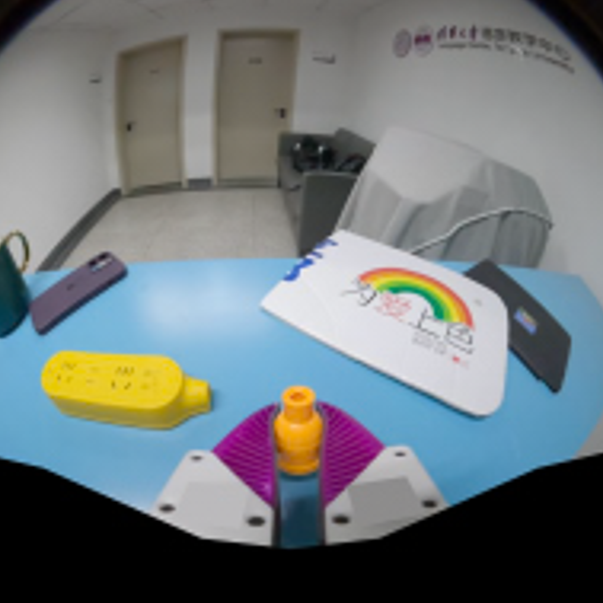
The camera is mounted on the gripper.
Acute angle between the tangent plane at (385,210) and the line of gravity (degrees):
5
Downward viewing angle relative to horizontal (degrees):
41
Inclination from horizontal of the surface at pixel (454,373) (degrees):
4
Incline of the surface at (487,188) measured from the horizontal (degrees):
64
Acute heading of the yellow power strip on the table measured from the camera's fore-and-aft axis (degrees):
77
